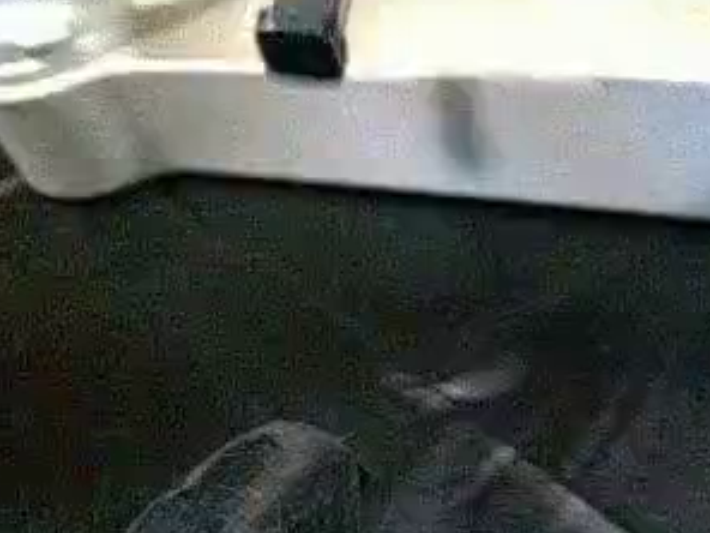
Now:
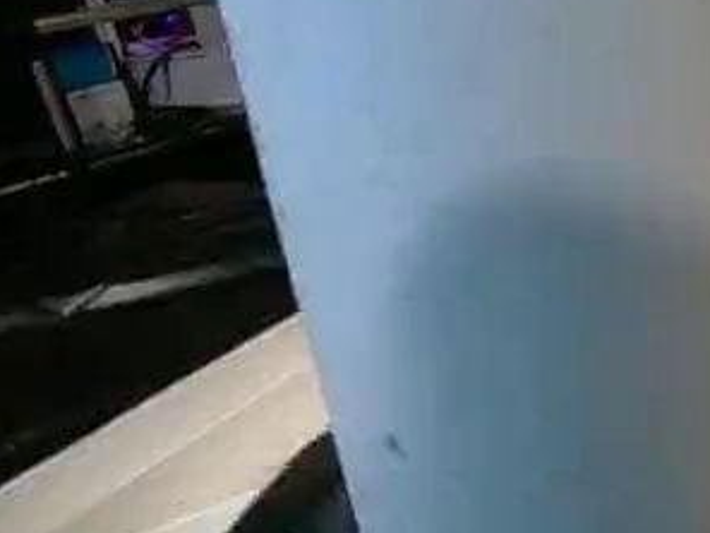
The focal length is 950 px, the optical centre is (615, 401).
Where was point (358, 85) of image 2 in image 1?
out of view
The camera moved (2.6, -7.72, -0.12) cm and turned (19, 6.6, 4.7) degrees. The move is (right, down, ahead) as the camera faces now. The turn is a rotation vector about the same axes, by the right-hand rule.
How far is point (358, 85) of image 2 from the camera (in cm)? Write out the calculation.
In image 1: out of view, so can't triangulate
Depth ≈ 6.0 cm
